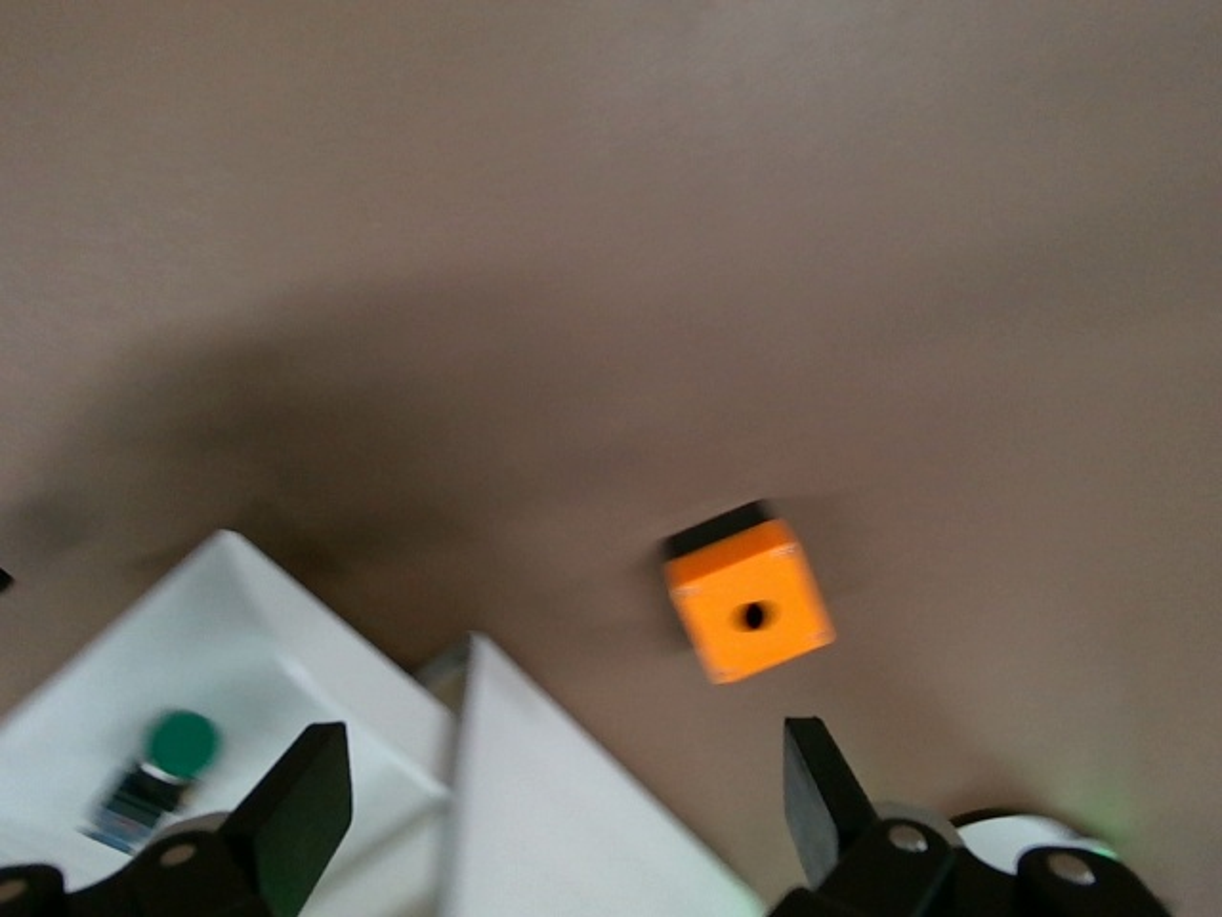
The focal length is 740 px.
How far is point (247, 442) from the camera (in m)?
0.44
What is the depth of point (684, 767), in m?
0.56
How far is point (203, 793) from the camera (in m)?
0.45
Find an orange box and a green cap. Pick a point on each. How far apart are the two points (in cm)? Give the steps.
Orange box: pixel (745, 593), depth ≈ 43.5 cm
Green cap: pixel (184, 740), depth ≈ 40.4 cm
Difference in the image plane ≈ 32.4 cm
Depth difference = 43.5 − 40.4 = 3.1 cm
Total distance = √(difference in the image plane² + depth difference²) = √(32.4² + 3.1²) = 32.5 cm
